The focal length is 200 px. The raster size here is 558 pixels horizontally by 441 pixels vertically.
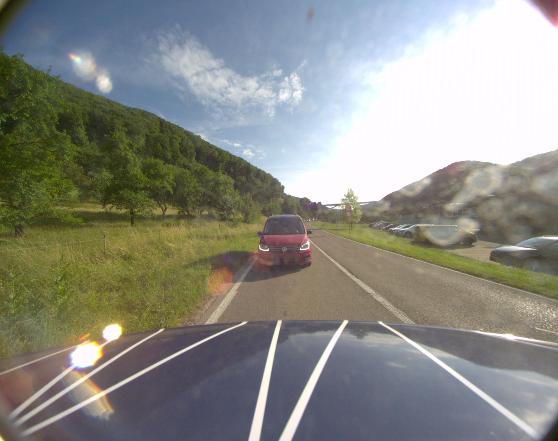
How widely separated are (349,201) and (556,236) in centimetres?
2353

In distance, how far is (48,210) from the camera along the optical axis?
12164 mm

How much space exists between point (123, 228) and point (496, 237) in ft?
130

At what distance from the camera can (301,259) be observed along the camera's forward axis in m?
5.98

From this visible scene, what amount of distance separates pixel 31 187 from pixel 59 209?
5.49 meters

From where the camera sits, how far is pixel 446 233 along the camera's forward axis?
18.7m

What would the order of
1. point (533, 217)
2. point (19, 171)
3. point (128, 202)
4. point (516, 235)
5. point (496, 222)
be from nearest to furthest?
1. point (19, 171)
2. point (128, 202)
3. point (533, 217)
4. point (516, 235)
5. point (496, 222)

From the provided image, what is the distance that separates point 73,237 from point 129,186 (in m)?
7.00

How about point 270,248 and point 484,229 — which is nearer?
point 270,248

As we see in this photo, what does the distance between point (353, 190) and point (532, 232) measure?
72.5ft

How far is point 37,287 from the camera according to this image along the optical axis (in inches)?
173

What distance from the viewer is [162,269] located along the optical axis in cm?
632

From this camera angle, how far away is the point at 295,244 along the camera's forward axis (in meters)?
6.30

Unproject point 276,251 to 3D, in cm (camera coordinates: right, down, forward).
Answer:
(-11, 86, 582)

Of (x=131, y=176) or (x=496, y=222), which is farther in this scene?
(x=496, y=222)

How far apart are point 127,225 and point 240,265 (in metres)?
18.6

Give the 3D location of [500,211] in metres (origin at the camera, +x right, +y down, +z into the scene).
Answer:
(31.00, -1.52, 27.56)

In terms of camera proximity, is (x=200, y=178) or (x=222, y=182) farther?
(x=200, y=178)

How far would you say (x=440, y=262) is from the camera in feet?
24.3

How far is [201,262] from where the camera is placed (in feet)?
26.0

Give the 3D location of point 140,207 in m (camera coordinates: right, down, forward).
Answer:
(-13.00, -1.40, 18.29)

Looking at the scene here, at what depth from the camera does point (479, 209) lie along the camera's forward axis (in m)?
31.6

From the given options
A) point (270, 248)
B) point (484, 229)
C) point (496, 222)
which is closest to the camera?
point (270, 248)
